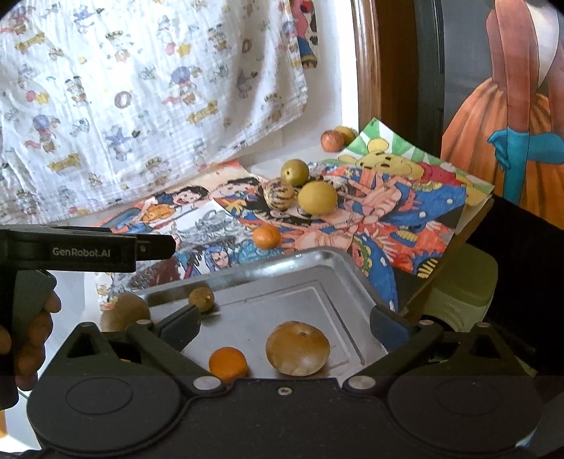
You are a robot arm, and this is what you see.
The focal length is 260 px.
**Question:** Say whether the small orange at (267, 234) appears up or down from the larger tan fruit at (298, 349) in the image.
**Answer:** Up

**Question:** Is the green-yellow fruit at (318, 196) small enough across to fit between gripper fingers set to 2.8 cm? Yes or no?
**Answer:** No

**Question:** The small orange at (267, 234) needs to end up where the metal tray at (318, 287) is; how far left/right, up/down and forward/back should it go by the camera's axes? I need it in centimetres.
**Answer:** 6.0 cm right, 6.0 cm down, 6.1 cm back

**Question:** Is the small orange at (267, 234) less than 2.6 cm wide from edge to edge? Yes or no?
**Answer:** No

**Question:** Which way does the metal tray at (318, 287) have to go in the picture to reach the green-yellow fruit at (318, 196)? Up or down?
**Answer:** Up

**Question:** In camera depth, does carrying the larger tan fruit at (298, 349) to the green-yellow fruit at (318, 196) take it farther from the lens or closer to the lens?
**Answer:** Farther

